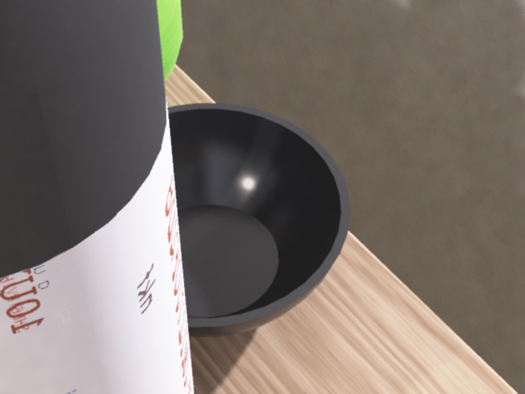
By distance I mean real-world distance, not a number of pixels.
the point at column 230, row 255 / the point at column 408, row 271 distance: 637 millimetres
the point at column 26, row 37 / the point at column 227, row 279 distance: 212 millimetres
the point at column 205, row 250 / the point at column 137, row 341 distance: 148 millimetres
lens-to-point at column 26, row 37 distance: 138 millimetres
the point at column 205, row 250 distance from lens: 352 millimetres
